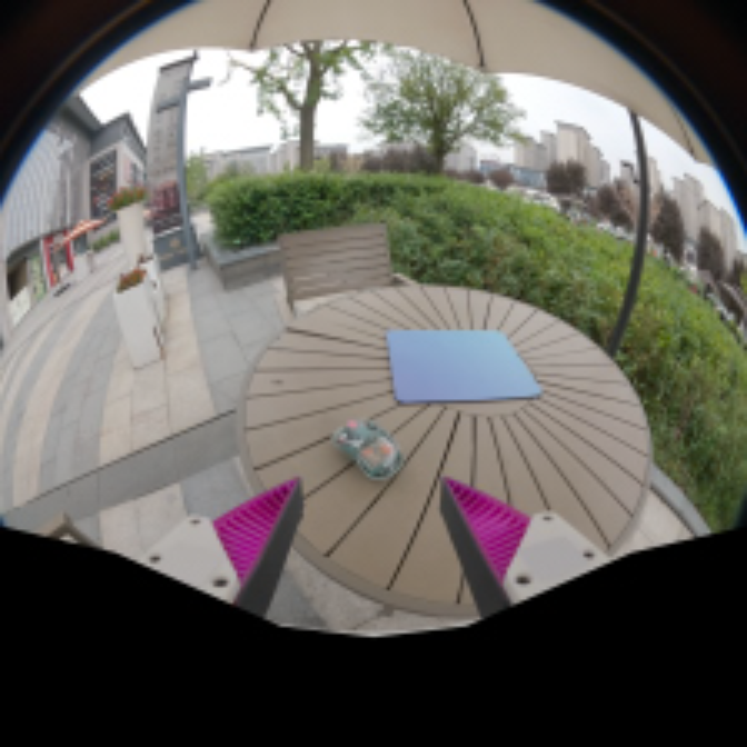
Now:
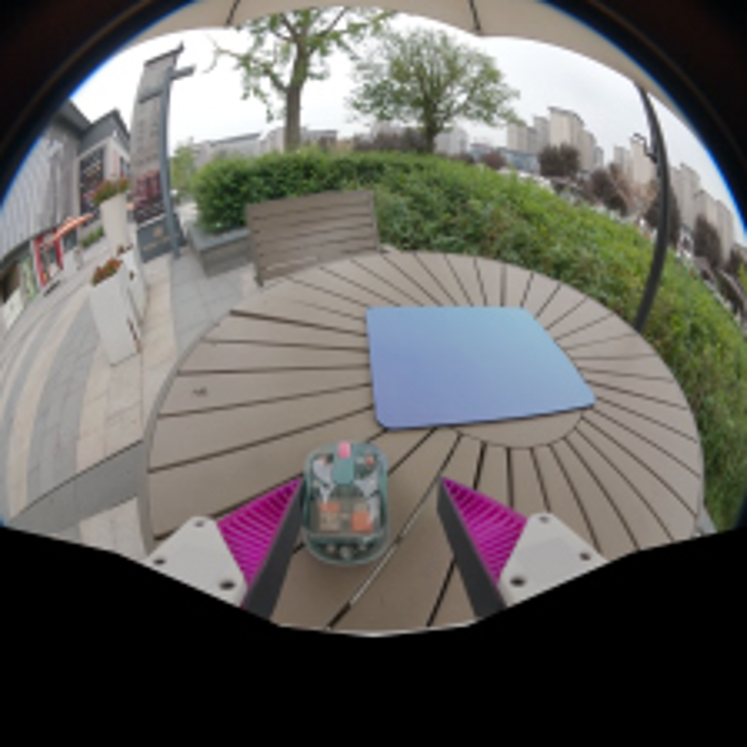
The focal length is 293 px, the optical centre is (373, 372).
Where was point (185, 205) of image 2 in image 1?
[198, 215]
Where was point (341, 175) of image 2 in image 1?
[354, 196]
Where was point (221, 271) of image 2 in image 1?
[239, 286]
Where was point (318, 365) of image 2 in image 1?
[356, 367]
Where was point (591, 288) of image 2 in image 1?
[581, 308]
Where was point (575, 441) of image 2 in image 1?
[522, 416]
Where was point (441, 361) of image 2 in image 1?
[435, 366]
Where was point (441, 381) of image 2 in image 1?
[435, 378]
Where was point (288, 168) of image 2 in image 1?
[304, 188]
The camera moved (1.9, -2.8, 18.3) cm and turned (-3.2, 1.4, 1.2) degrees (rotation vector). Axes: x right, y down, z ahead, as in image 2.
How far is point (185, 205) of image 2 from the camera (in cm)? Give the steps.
Match in image 1: (198, 215)
Lens distortion: too large to triangulate
Depth by eye: about 358.5 cm
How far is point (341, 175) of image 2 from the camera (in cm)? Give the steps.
Match in image 1: (354, 196)
Lens distortion: too large to triangulate
Depth by eye: about 292.0 cm
